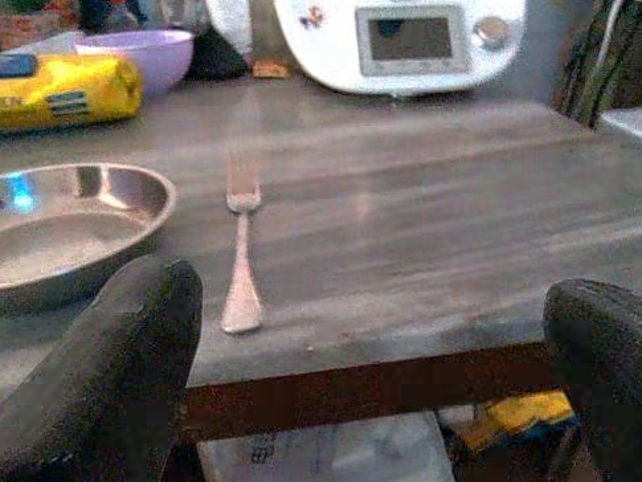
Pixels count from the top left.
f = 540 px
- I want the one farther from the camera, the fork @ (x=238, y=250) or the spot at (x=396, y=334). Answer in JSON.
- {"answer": "fork @ (x=238, y=250)"}
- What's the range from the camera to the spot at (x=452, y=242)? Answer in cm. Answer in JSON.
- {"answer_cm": 32.7}
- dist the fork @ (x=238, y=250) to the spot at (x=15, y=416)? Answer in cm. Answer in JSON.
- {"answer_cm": 26.6}
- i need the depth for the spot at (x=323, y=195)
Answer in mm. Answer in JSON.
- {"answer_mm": 396}
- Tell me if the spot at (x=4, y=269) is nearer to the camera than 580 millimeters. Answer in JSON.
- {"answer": true}
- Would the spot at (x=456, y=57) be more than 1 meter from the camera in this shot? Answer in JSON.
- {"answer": false}
